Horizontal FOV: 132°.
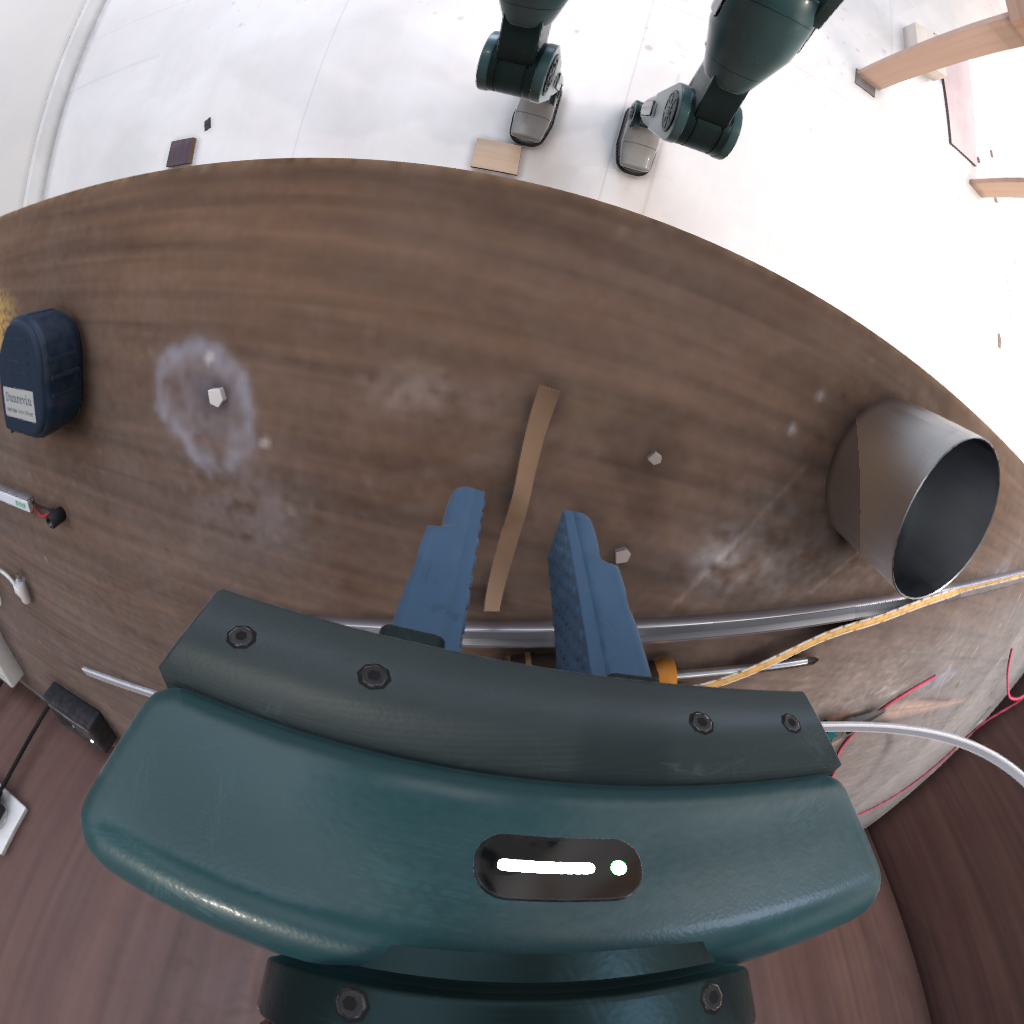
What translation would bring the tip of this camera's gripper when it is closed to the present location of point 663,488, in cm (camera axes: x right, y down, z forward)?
(6.2, -1.4, 2.8)

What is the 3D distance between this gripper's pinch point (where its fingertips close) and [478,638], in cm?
9.1

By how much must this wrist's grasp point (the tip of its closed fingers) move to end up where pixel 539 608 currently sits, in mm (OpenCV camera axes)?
(11, 42, 58)

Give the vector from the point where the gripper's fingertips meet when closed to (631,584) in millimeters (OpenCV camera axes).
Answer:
(55, 30, 51)

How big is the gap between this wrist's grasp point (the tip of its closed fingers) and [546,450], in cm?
3.7

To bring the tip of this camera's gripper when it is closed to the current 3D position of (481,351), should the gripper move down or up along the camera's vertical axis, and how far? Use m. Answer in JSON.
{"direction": "up", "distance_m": 0.064}

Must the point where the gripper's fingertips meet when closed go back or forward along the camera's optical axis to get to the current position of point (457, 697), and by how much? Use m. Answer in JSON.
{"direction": "back", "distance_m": 0.096}

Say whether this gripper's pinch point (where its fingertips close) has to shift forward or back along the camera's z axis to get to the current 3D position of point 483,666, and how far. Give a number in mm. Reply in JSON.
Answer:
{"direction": "back", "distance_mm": 90}

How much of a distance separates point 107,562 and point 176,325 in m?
0.181

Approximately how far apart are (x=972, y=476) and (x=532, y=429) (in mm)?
221

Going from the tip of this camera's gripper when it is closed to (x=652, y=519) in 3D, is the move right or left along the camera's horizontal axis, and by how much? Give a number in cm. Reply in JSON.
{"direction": "right", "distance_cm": 5.9}

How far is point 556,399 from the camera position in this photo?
0.158 m

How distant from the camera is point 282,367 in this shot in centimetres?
15.8

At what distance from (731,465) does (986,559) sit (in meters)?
0.278

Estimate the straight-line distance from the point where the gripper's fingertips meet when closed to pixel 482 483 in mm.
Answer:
35

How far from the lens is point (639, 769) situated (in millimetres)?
51

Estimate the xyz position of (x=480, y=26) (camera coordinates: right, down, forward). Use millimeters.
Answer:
(-79, -1217, 626)

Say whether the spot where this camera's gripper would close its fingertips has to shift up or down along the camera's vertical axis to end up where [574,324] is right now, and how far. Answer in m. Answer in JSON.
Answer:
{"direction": "up", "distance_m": 0.073}

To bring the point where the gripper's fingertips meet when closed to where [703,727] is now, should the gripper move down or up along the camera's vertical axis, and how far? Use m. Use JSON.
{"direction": "down", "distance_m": 0.029}

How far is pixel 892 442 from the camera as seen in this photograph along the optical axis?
0.444 feet
